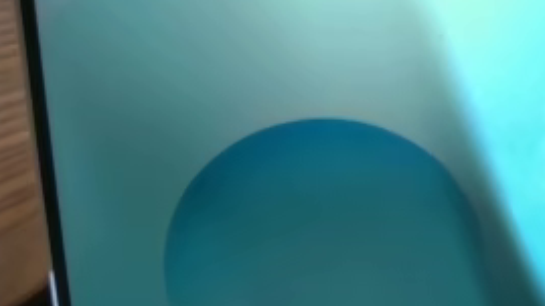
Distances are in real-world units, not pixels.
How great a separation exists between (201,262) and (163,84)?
0.074 ft

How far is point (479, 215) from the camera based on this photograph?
0.078 metres

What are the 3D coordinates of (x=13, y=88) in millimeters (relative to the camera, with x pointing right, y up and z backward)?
(-101, 25, -265)

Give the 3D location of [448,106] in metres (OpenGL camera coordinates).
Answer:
(0.020, 0.005, -0.075)

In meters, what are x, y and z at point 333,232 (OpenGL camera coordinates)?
(0.008, -0.010, -0.081)

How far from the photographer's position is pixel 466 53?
73mm

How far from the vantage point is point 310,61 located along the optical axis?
75mm

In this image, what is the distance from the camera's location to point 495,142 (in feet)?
0.246

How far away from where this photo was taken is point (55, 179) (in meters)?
0.081

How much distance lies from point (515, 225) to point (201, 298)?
40 millimetres

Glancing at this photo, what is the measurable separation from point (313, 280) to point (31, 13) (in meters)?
0.046

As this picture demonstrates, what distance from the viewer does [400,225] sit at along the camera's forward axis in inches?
3.13

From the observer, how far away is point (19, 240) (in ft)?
1.151

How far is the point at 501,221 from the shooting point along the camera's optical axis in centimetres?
7.8

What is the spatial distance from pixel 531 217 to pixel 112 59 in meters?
0.053

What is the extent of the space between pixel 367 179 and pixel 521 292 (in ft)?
0.081

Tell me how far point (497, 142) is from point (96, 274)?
0.171 feet

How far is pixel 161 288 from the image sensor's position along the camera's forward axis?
3.32 inches
